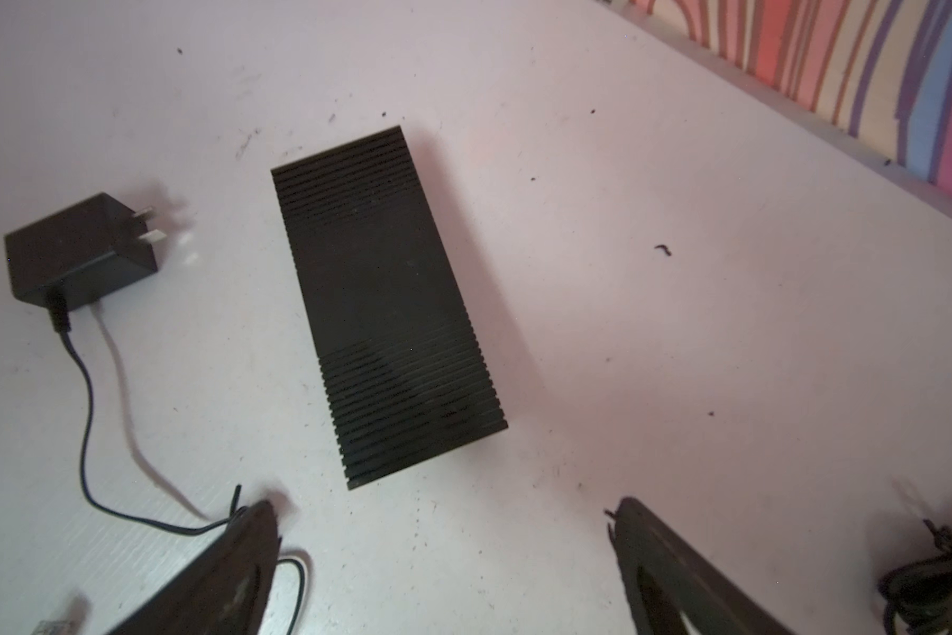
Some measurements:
[request] How far forward of the tool tip is the plug near (x=78, y=254), along the tool axis, in mm? No need to be exact.
[reply] About 99 millimeters, forward only.
[request] what correction lines the end effector up with the plug near (x=78, y=254)? horizontal and vertical
(in mm) No need to be exact.
[reply] Approximately 166 millimeters left and 37 millimeters up.
